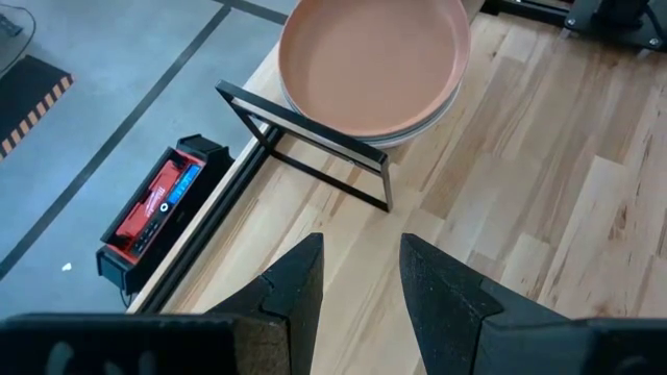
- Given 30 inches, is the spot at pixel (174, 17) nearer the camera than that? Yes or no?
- no
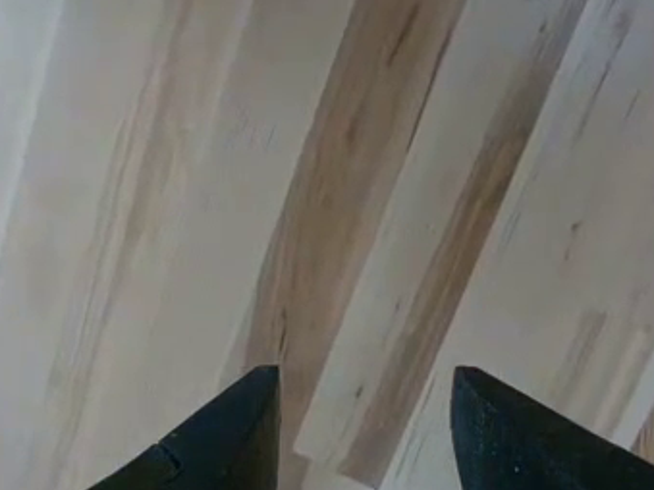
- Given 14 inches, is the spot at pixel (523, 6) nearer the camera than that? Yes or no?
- yes
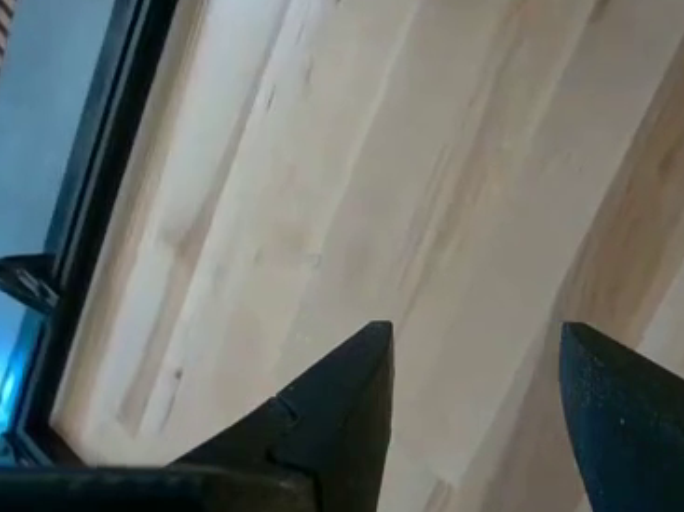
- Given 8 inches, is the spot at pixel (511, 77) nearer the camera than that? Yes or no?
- no
